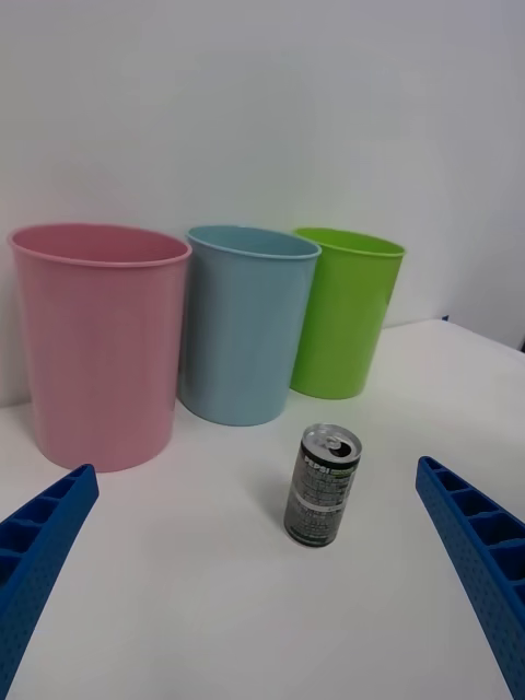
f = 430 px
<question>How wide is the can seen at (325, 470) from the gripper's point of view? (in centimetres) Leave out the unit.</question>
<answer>5</answer>
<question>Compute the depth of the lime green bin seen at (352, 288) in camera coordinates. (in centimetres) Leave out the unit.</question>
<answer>56</answer>
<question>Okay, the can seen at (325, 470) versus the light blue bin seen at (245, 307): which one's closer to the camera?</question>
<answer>can</answer>
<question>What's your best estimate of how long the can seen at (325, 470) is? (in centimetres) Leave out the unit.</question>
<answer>11</answer>
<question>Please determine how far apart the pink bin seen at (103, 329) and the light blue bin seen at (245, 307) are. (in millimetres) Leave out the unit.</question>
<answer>162</answer>
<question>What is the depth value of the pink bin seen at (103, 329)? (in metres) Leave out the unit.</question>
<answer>0.37</answer>
